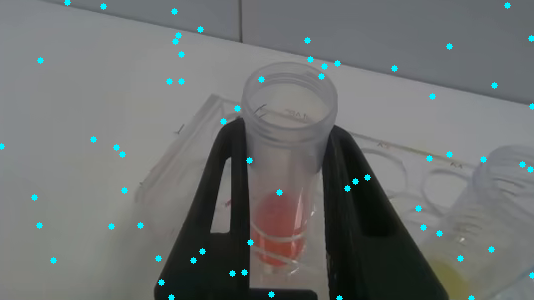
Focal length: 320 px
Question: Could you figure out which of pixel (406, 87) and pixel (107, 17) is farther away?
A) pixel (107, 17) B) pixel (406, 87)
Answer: A

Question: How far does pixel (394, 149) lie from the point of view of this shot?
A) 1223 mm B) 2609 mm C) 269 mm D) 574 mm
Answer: C

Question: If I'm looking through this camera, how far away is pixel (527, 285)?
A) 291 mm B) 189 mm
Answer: B

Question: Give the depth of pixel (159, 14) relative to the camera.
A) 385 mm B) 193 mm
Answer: A

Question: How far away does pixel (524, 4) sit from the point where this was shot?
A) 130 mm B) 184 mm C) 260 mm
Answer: C

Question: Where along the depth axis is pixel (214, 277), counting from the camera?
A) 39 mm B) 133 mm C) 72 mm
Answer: C

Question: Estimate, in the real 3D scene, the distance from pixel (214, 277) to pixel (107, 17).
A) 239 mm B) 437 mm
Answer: B

